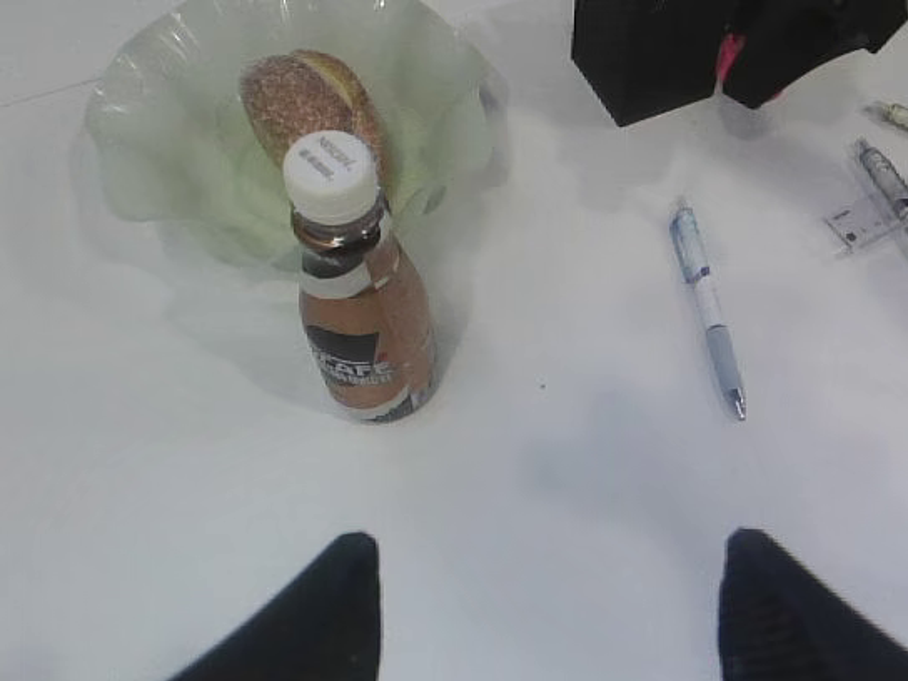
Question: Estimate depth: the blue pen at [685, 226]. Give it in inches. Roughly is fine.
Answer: around 19in

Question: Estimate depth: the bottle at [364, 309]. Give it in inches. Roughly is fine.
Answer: around 13in

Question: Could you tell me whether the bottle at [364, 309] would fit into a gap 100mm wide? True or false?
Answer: true

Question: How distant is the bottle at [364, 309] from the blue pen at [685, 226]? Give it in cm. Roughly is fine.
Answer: around 22cm

